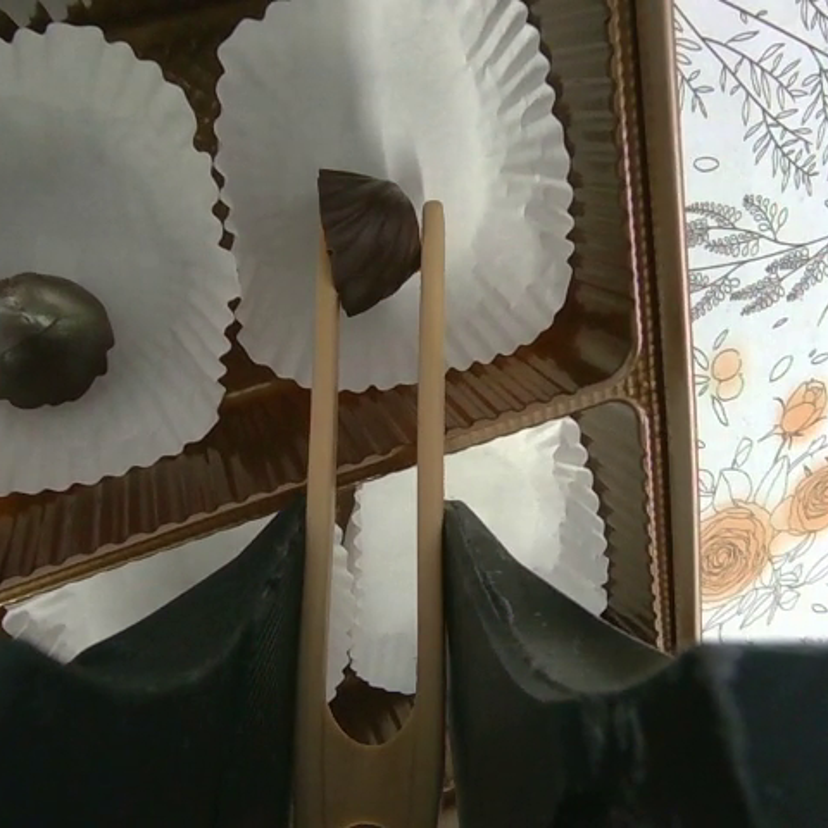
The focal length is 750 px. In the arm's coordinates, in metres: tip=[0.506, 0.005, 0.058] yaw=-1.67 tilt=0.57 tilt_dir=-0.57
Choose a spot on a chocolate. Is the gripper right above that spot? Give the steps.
Chocolate: pixel (31, 335)
Spot straight below the gripper: (368, 498)
Offset right in the picture ≈ -0.062 m
Offset up in the picture ≈ 0.035 m
Picture right, in the arm's axes = (cos(yaw), sin(yaw)) = (cos(-1.67), sin(-1.67)) = (-0.099, -0.995)
Picture up, in the arm's axes = (-sin(yaw), cos(yaw)) = (0.995, -0.099)
Move = offset right × picture right + offset up × picture up = -0.062 × (-0.099, -0.995) + 0.035 × (0.995, -0.099) = (0.041, 0.058) m
Target = tip + move = (0.506, 0.005) + (0.041, 0.058) = (0.547, 0.063) m
Distance to move = √(0.041² + 0.058²) = 0.071 m
Lined up (within 0.02 m)? 0.071 ≥ 0.02, so no
